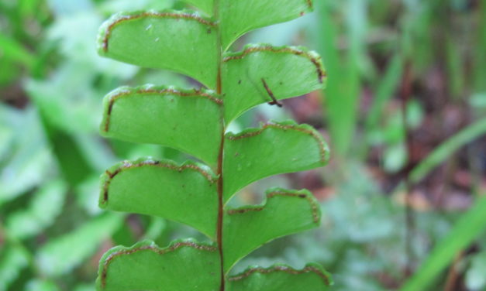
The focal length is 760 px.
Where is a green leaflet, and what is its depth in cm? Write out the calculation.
Position in the image: (165, 119)
Edge pixels: (105, 108), (221, 128)
Span in pixels = √((221 - 105)² + (128 - 108)²) = 118 px
True span ≈ 2.0 cm
Distance = focal length × true span / span in pixels = 760 × 2.0 / 118 = 12.9 cm
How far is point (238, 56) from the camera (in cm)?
12.8
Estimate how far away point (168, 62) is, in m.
0.13
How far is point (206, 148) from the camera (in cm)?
13.4
